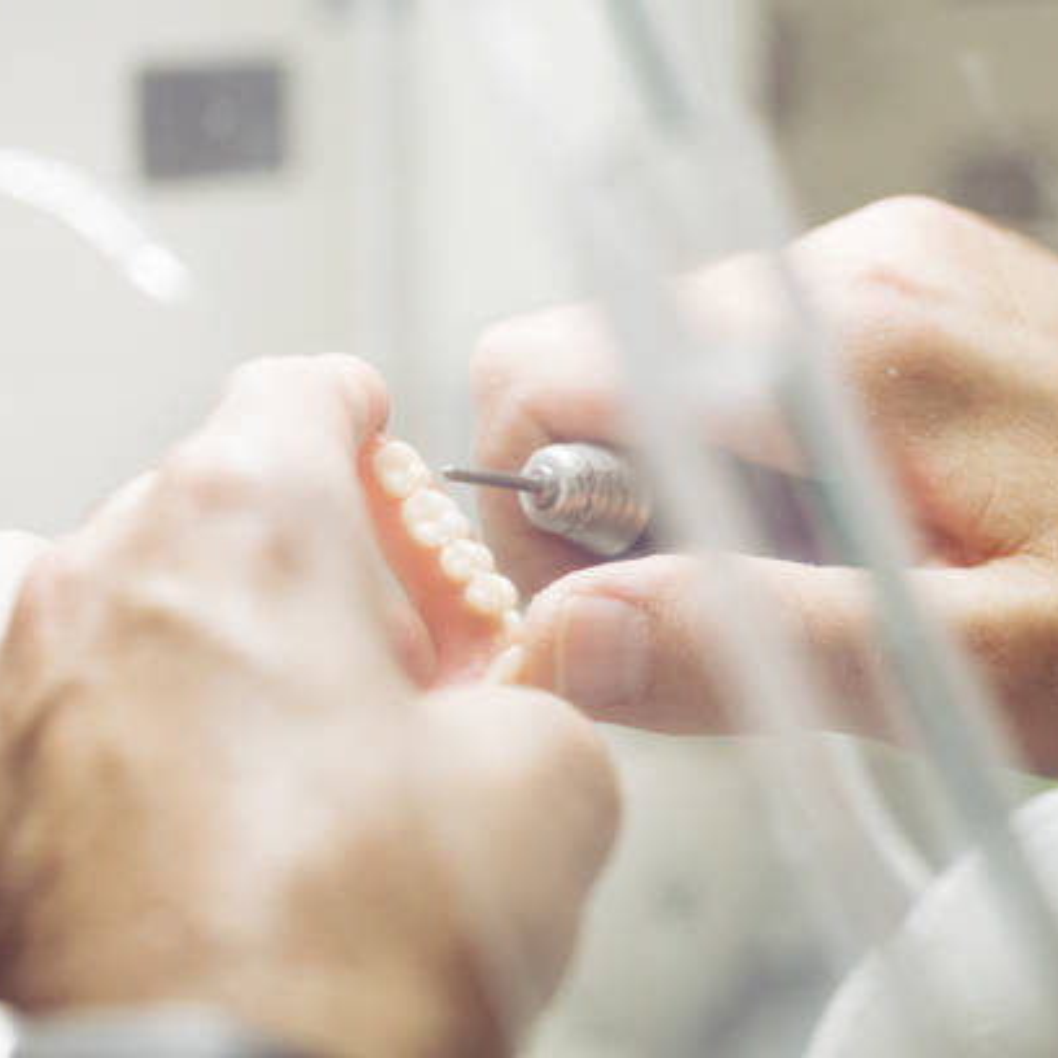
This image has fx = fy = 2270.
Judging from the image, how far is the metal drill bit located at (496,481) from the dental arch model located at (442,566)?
approximately 1.9 centimeters
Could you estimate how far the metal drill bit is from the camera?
approximately 35.0 centimeters
